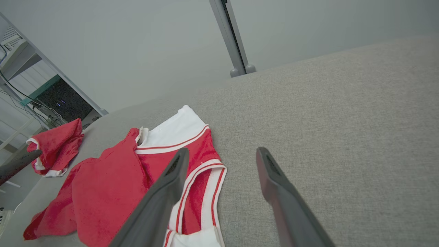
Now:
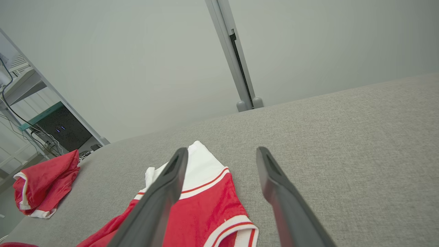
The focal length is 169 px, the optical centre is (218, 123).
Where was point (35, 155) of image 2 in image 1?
[40, 129]
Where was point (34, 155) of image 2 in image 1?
[39, 130]
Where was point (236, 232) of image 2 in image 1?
[209, 170]
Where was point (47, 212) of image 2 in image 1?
[60, 171]
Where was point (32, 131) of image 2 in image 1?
[33, 106]
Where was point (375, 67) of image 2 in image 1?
[366, 31]
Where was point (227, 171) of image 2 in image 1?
[208, 127]
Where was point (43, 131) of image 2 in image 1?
[44, 106]
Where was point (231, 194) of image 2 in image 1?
[208, 144]
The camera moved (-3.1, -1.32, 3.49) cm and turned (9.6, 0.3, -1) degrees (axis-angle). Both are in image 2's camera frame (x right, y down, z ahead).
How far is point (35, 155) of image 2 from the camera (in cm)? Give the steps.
Match in image 1: (40, 129)
Lens distortion: too large to triangulate
Depth by eye ≈ 186.8 cm
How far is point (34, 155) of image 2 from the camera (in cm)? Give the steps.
Match in image 1: (39, 130)
Lens distortion: too large to triangulate
Depth by eye ≈ 186.8 cm
